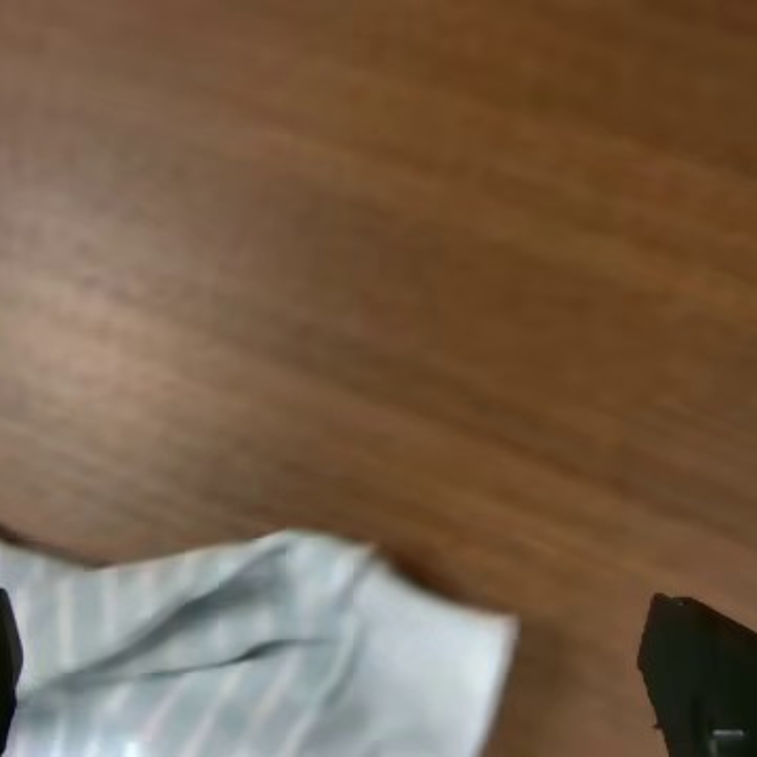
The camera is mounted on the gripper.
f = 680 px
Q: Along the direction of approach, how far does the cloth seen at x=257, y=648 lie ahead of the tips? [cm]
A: The cloth seen at x=257, y=648: 5.7cm.
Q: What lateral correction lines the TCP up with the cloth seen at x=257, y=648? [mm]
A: 23mm left, more or less.
